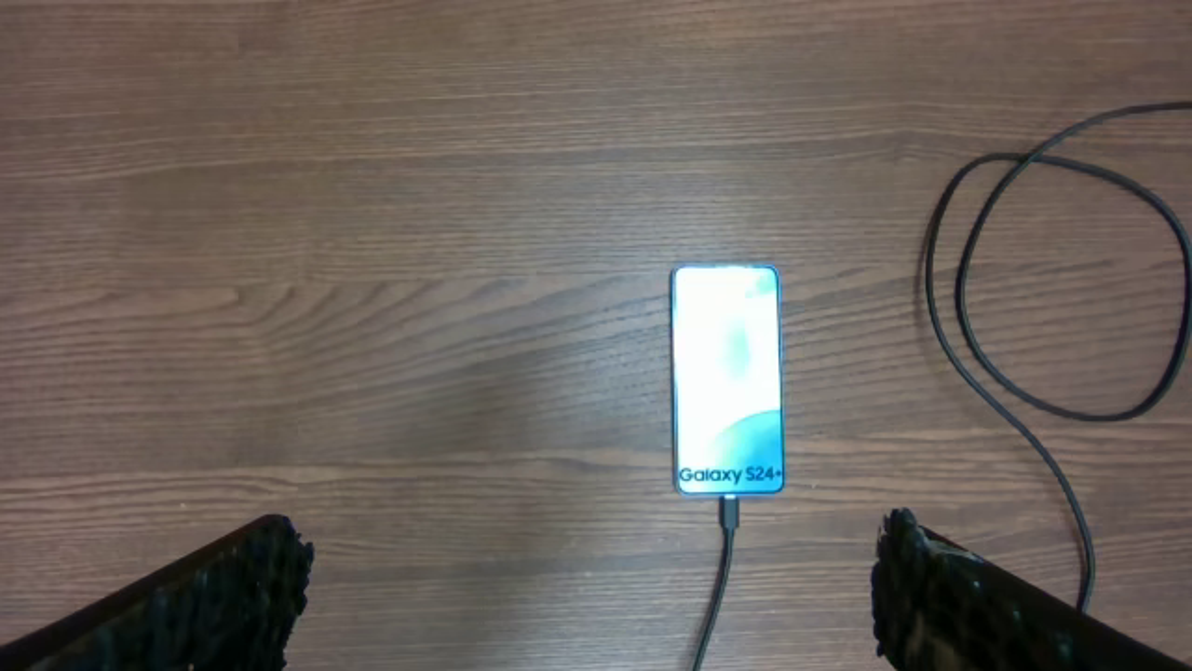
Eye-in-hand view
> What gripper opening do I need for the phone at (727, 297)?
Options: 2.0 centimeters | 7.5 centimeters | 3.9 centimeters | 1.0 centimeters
7.5 centimeters
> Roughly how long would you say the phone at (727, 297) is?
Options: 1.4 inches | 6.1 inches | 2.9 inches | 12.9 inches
6.1 inches
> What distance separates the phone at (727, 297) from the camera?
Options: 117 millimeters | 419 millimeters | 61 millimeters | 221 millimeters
419 millimeters
